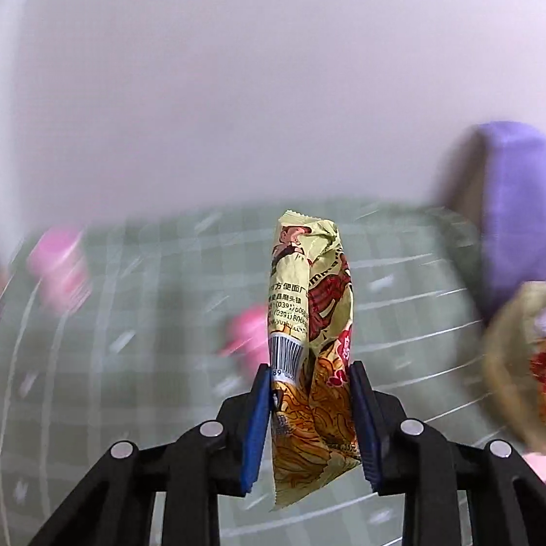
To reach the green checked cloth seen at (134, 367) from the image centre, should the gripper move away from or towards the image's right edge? away from
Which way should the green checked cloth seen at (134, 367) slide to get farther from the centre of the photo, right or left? left
